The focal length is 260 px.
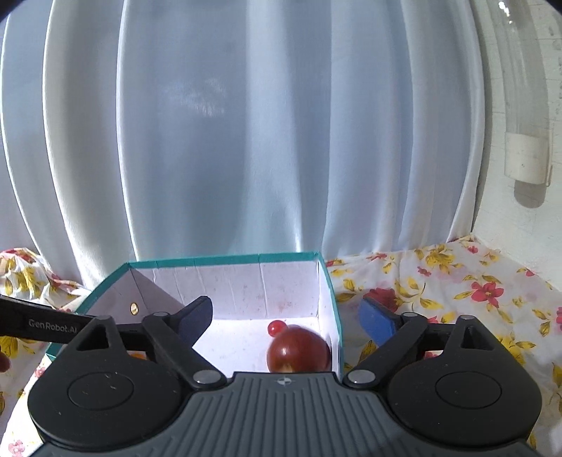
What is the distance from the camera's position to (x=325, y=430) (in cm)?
4.0

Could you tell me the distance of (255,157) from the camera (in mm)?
404

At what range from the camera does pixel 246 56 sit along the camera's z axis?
33.2 cm

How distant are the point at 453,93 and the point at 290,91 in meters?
0.33

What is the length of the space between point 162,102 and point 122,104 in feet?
0.21

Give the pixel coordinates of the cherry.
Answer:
[276, 328]

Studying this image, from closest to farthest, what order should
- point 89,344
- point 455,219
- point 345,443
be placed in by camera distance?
point 345,443, point 89,344, point 455,219

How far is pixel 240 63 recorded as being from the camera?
33.6 centimetres

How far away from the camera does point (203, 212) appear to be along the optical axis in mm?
427

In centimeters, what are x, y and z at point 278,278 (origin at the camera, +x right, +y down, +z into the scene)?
(-0.7, 5.5, 34.5)

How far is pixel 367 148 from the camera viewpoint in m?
0.41

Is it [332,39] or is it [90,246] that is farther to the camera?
[90,246]

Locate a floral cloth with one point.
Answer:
(439,281)

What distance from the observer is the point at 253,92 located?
359 millimetres

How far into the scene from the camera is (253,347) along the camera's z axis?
32.3 centimetres

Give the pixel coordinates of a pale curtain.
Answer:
(246,141)

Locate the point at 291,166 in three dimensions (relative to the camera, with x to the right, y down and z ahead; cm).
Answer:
(1.2, -11.3, 41.2)

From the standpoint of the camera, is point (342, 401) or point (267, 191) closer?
point (342, 401)

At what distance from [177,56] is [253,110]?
0.507ft

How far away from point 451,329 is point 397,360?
3.1 centimetres
